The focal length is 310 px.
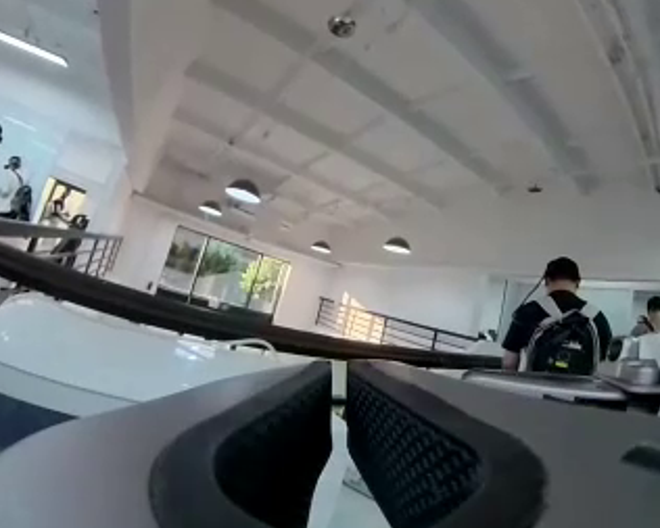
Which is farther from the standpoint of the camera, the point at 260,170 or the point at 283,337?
the point at 260,170

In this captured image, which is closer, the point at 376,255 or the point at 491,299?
the point at 491,299

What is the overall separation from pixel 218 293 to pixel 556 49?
667.9 cm

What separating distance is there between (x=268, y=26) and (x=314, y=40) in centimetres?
54.7

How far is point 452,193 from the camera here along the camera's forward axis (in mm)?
6083

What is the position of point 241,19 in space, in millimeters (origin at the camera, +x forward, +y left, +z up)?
(2739, 1010, 2635)

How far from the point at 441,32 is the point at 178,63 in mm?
3326

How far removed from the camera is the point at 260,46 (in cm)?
317.9

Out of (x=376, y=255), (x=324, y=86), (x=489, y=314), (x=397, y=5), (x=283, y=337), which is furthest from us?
(x=376, y=255)

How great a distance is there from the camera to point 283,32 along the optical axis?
9.233ft

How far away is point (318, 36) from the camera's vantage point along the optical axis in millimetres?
2899

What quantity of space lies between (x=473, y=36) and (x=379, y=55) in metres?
1.07

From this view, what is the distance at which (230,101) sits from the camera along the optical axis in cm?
435.3

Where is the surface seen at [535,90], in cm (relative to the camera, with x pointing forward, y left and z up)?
(266.9, -223.4, 179.1)

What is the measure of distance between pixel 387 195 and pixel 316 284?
249.4 cm

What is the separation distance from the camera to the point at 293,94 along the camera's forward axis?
13.427ft

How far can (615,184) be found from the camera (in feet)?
12.24

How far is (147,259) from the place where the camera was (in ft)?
20.03

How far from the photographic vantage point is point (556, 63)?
221.3 cm

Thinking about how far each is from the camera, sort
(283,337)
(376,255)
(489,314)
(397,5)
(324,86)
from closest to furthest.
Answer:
1. (283,337)
2. (397,5)
3. (324,86)
4. (489,314)
5. (376,255)

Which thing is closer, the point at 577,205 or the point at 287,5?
the point at 287,5

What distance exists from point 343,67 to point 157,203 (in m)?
4.87

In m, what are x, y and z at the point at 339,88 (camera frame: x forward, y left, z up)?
(3.685, -0.116, 2.280)
